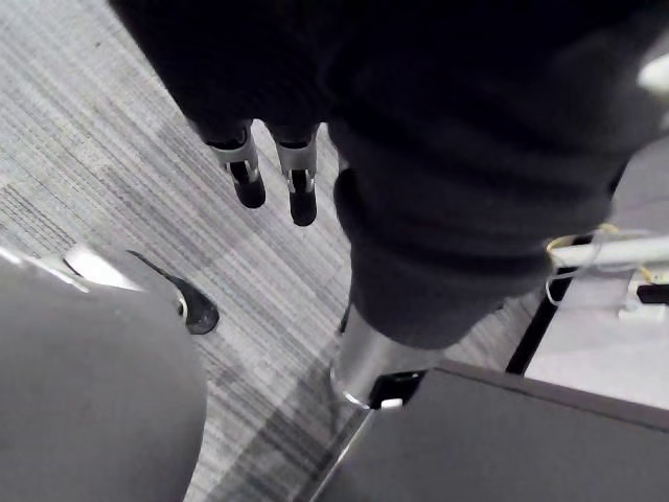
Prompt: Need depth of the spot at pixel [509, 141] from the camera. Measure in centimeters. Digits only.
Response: 5.5

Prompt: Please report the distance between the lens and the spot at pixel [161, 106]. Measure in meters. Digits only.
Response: 0.561

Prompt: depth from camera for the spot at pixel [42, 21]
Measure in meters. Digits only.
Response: 0.491

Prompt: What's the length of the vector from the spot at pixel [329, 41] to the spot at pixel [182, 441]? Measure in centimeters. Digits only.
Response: 17.4

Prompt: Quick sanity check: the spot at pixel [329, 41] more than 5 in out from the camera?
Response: No

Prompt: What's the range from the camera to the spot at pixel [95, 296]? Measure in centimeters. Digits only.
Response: 16.3

